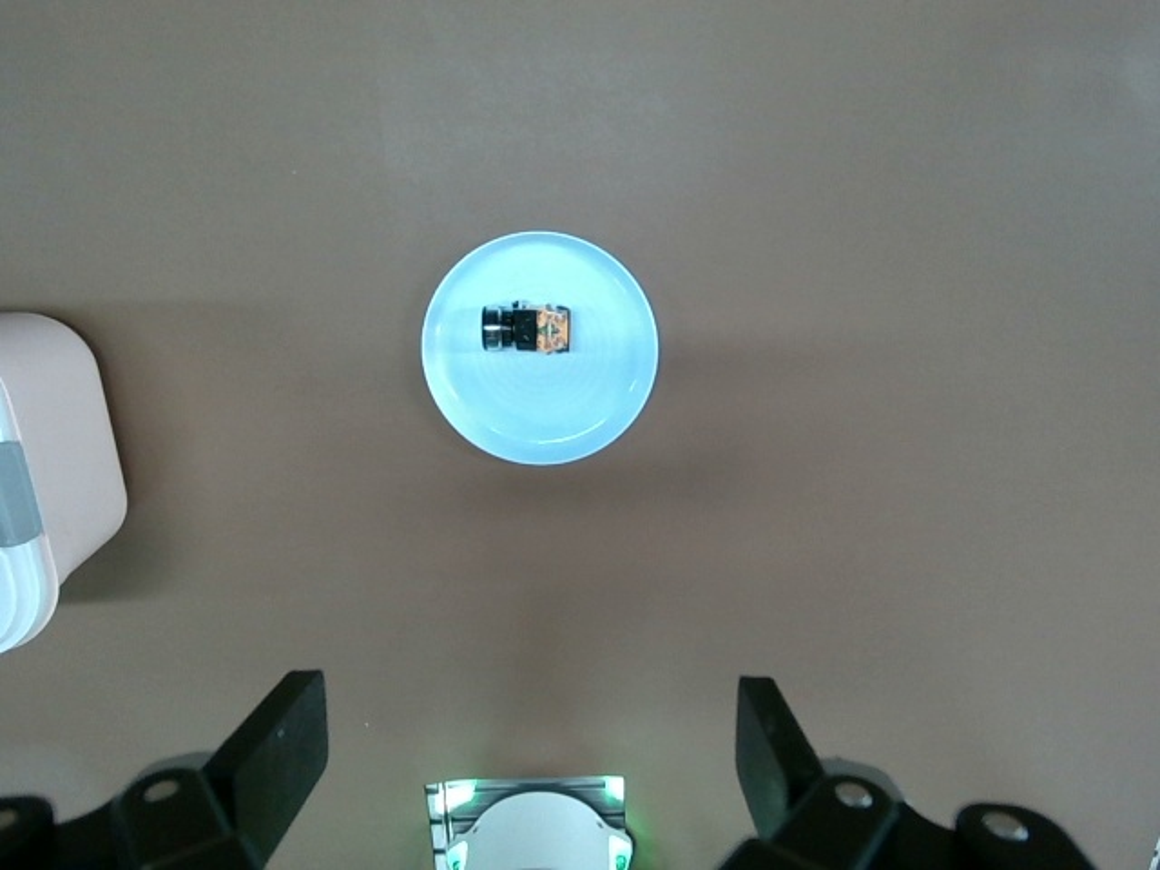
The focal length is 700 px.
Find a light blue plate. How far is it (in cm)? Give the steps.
Pixel: (533, 408)
Endpoints: (423, 348), (657, 348)
Apparent span = 657 − 423 = 234 px
Real span ≈ 18.4 cm
Distance = focal length × real span ÷ apparent span = 700 × 18.4 ÷ 234 = 55.0 cm
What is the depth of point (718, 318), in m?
0.56
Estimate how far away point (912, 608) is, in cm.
64.8
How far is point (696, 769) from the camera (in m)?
0.70
